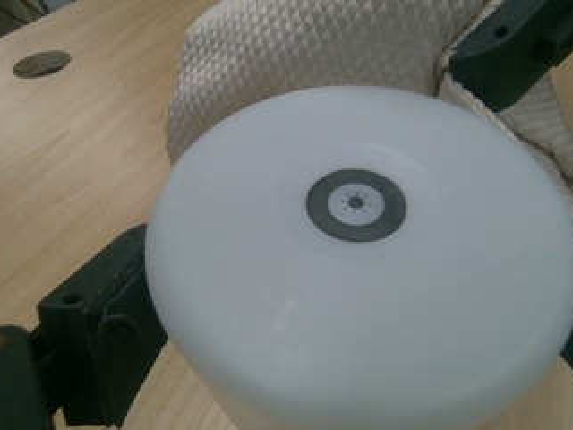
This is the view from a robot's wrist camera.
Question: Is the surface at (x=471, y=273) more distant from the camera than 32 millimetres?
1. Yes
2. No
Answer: 1

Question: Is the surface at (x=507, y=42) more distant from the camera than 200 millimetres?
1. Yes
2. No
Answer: 2

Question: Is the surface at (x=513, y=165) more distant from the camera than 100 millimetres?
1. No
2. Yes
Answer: 1

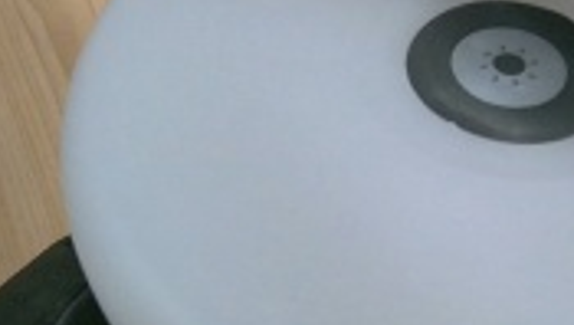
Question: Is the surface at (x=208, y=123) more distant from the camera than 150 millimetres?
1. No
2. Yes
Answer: 1

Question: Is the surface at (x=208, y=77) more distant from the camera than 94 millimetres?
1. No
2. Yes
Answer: 1

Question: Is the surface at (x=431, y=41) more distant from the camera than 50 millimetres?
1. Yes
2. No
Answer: 1

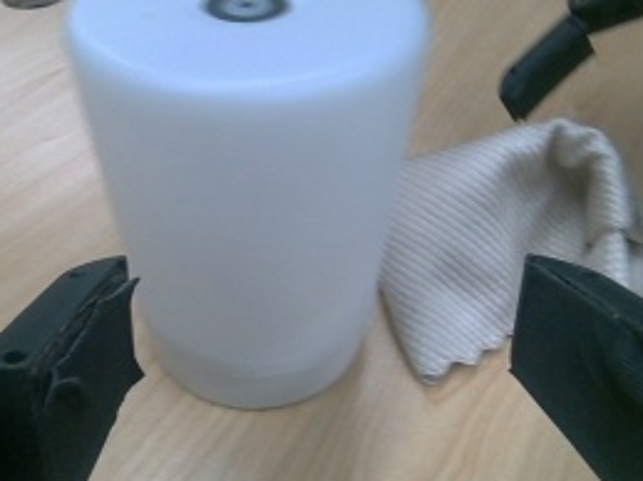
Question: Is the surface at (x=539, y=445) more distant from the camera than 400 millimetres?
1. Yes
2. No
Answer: 2

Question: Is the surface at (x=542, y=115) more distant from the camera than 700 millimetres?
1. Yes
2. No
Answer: 2

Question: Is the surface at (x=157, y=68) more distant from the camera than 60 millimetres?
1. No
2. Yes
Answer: 2

